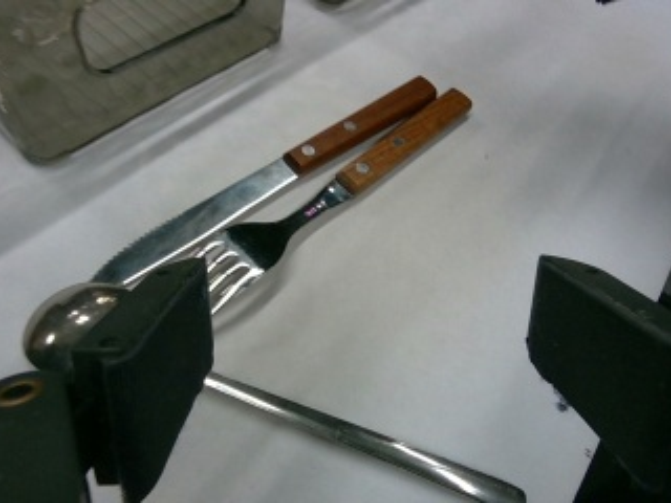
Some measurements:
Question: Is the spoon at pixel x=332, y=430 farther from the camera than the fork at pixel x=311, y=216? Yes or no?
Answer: No.

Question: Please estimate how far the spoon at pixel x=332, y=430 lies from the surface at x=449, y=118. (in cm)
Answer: Looks like 16.7 centimeters.

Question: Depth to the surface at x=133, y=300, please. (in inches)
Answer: That's 3.2 inches.

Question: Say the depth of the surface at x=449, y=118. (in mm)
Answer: I'd estimate 240 millimeters.

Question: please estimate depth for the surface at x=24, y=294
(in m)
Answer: The camera is 0.165 meters from the surface at x=24, y=294.

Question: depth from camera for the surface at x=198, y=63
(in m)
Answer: Roughly 0.220 meters.

